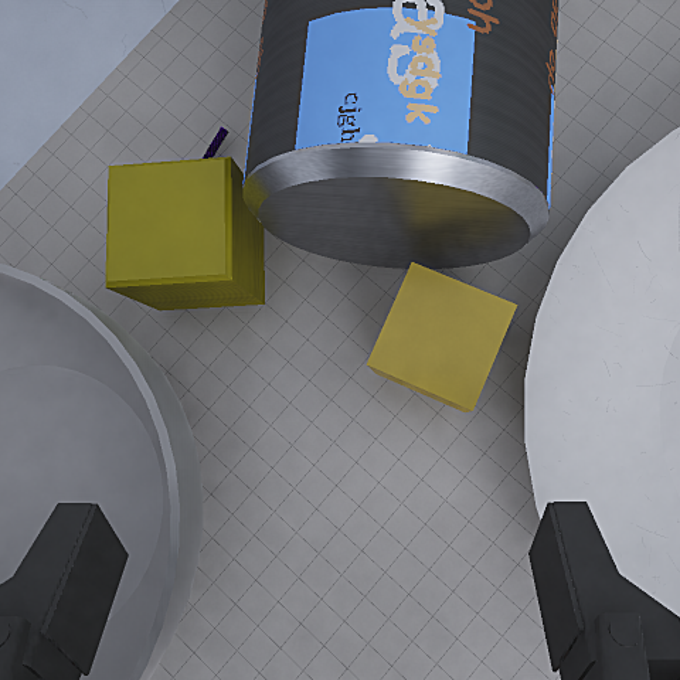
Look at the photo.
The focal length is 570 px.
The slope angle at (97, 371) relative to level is 36°.
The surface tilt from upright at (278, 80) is 48°.
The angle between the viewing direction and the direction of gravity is 12°.
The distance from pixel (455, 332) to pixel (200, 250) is 69 mm.
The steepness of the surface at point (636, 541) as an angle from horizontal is 25°.
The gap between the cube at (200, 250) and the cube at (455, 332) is 40 mm.
